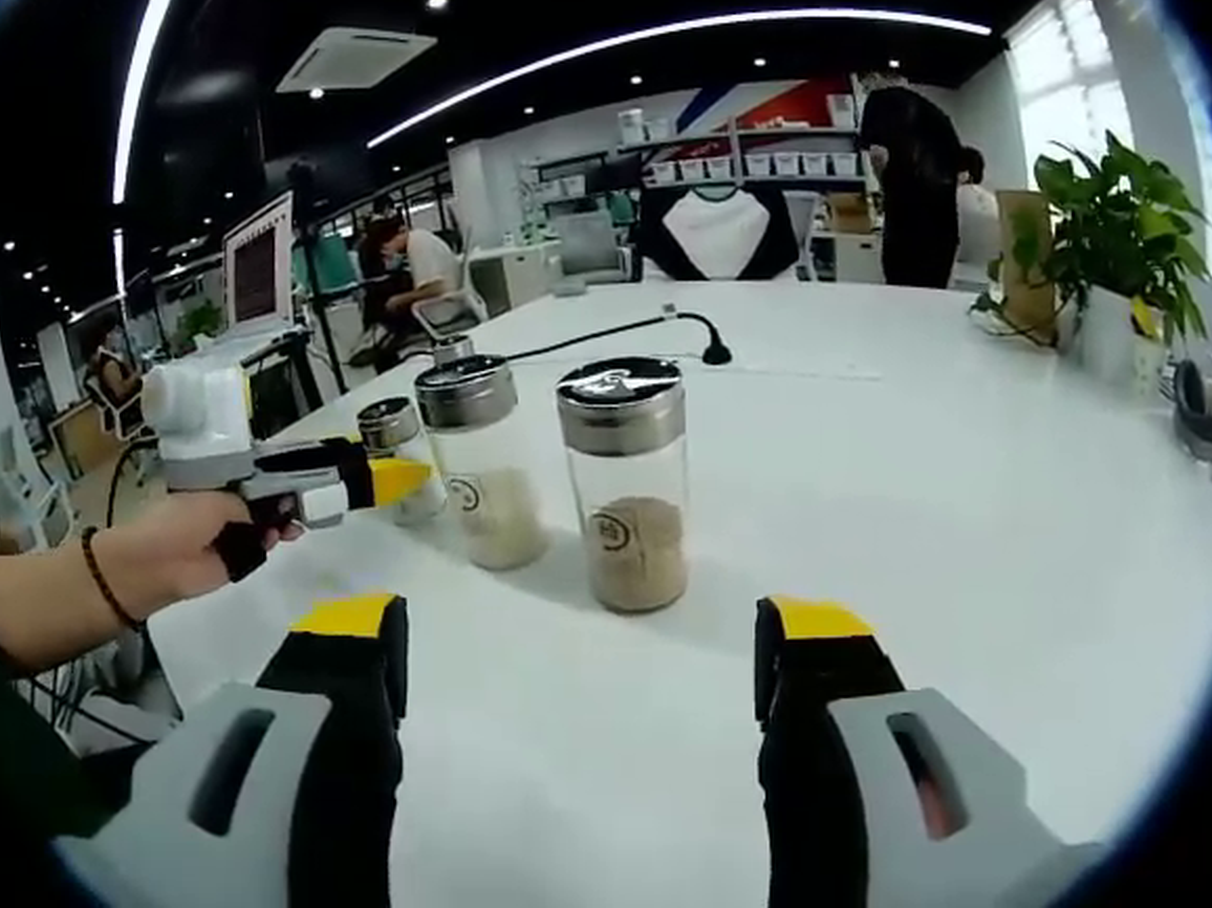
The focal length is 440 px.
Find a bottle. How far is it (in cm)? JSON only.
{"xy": [619, 405], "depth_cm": 16.2}
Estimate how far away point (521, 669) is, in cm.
18.5
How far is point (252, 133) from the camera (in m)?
0.582
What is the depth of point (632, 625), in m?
0.203
